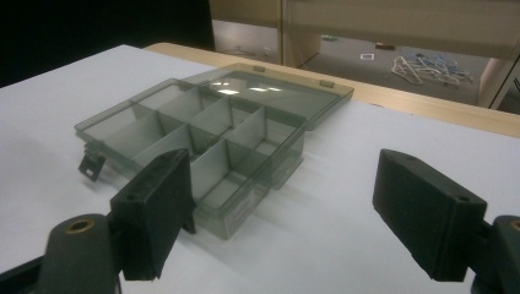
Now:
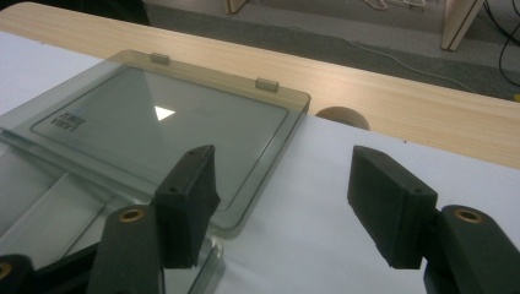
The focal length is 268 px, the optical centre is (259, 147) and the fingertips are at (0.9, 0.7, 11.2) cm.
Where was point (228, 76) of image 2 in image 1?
[303, 78]
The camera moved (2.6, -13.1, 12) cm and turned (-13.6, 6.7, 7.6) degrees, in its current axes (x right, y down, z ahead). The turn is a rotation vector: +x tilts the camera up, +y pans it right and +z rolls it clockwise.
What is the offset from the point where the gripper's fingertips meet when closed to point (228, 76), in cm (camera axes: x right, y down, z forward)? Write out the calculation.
In image 1: (303, 78)
Lens distortion: small
Corrected for the turn = (303, 78) rotated by (13.6, -6.7, -7.6) degrees = (259, 2)
Disparity in y = 2 - 76 = -74 px
Pixels from centre = 2 - 147 = -145 px
Depth = (focal length * move down - pixels from centre * move ahead) / disparity = (268 * (-13.1) - (-145) * 12) / (-74) = (-3510.8 - (-1740)) / (-74) = -1770.8 / (-74) = 23.9 cm
Right of the camera = (x - centre x) * depth / focal length = (228 - 259) * 23.9 / 268 = -2.8 cm
Down from the camera = (y - centre y) * depth / focal length = (76 - 147) * 23.9 / 268 = -6.3 cm
Offset = (right, down, depth) - fingertips = (-2.8, -6.3, 23.9) - (0.9, 0.7, 11.2) = (-3.7, -7.0, 12.7) cm
Between the fingers? no
